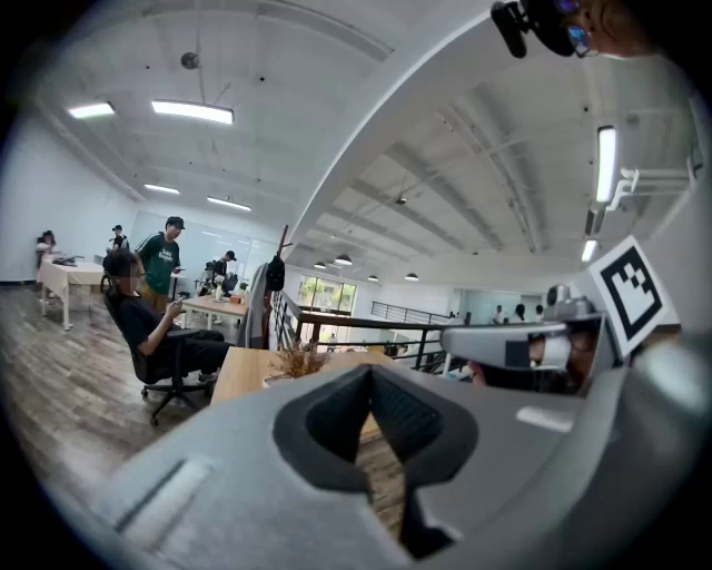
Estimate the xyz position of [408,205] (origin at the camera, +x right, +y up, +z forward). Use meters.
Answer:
(1.191, 1.942, 3.901)

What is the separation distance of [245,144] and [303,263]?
14.887 ft

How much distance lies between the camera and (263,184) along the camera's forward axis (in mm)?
3586

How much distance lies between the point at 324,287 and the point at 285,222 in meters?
2.822

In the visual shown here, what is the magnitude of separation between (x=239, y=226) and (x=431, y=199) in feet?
17.232

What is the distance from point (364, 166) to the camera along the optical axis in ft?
3.528

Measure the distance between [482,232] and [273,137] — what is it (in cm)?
514.7

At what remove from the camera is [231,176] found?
321.5 cm

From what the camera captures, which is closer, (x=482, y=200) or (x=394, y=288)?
(x=482, y=200)

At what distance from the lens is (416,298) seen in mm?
6319

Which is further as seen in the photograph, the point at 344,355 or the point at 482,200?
the point at 482,200

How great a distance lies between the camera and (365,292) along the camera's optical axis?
22.146ft

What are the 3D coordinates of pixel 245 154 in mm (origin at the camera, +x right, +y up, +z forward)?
(-2366, 2632, 2516)

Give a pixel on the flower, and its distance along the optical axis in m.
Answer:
(298, 360), 0.562 m

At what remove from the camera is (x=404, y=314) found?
6.309 metres

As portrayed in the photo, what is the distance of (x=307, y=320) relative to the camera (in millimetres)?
1258

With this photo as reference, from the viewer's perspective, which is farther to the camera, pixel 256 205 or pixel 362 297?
pixel 362 297

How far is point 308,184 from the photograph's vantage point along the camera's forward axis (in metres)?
3.552
